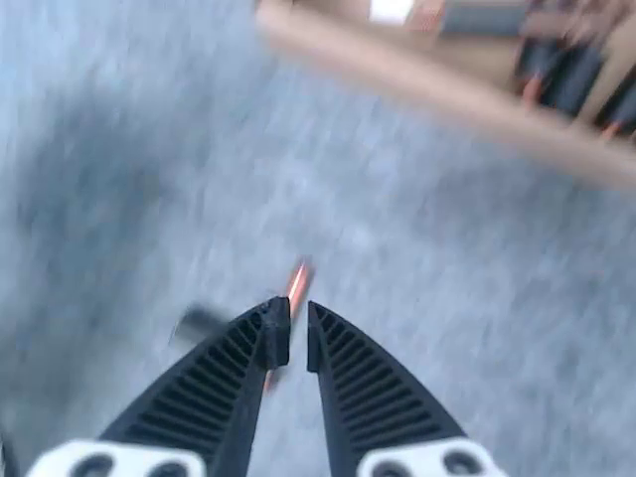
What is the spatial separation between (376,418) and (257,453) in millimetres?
196

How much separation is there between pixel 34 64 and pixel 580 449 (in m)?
0.354

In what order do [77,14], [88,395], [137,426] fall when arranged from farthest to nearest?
[88,395], [77,14], [137,426]

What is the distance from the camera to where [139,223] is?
0.229 meters

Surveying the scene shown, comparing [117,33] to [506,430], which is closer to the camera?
[117,33]

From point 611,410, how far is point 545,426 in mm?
39

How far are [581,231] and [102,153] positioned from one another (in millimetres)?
245

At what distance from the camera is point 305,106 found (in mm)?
219

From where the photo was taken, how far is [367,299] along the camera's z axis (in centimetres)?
24.0

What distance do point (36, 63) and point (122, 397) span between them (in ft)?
0.576

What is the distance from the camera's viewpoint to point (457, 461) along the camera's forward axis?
0.251 feet

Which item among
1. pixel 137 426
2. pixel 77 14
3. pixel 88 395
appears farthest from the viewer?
pixel 88 395

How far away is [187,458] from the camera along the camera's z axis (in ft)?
0.248

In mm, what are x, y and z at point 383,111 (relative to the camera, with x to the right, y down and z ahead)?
(34, -59, 221)

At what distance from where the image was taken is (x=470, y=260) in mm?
237

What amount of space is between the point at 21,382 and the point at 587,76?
12.67 inches

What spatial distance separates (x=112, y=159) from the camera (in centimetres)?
22.1

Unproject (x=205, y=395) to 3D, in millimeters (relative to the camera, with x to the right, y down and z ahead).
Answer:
(-22, 33, 93)

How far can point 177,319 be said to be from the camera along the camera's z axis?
24.0 cm

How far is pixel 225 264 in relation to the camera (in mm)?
235

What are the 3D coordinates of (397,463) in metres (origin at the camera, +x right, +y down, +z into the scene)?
(0.014, 0.039, 0.076)

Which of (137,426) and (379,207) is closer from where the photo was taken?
(137,426)

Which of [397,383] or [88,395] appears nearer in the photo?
[397,383]
